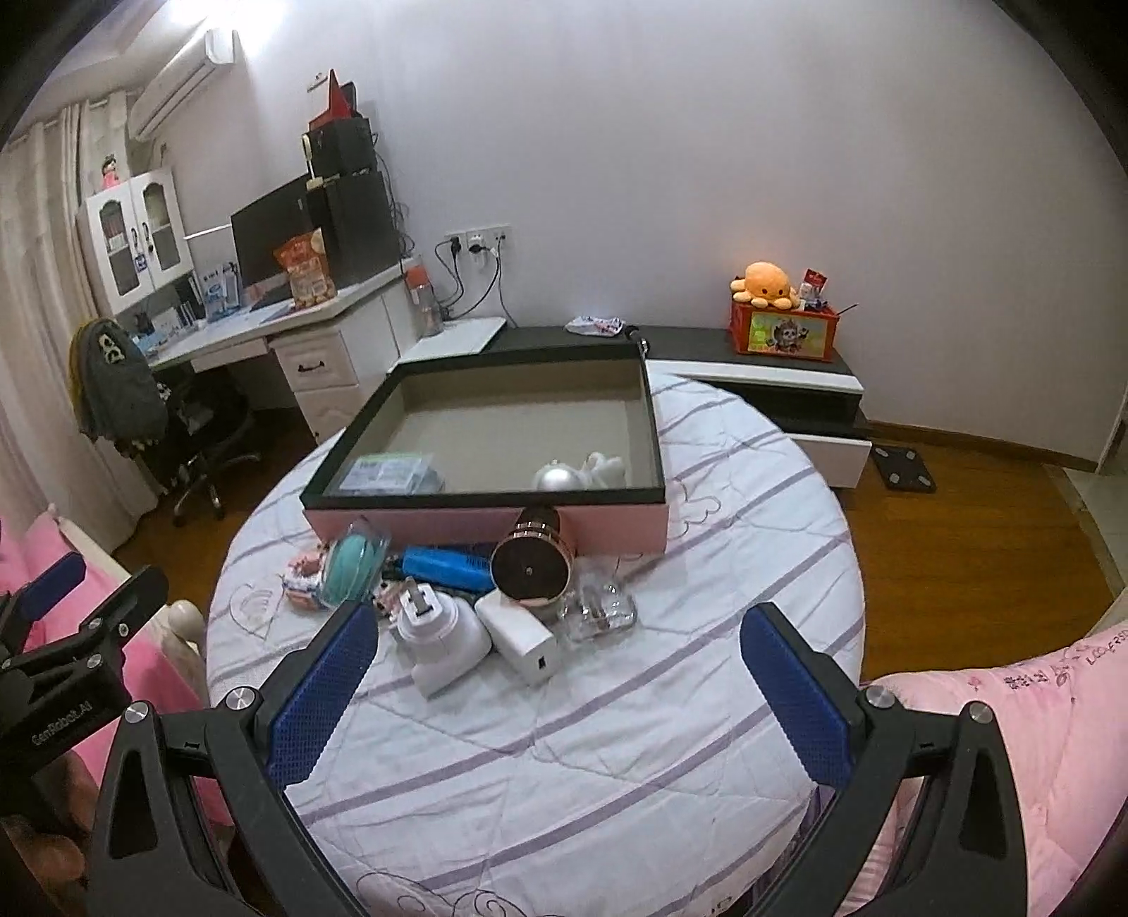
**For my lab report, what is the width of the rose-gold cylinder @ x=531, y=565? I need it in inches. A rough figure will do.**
2 in, roughly.

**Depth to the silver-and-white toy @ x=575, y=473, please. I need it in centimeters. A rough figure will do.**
Around 31 cm.

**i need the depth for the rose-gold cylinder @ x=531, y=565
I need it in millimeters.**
That's 235 mm.

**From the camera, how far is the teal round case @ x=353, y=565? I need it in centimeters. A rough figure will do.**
Somewhere near 26 cm.

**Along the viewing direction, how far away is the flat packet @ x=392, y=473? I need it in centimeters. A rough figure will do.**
Looks like 35 cm.

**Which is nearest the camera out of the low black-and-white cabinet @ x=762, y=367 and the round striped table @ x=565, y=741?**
The round striped table.

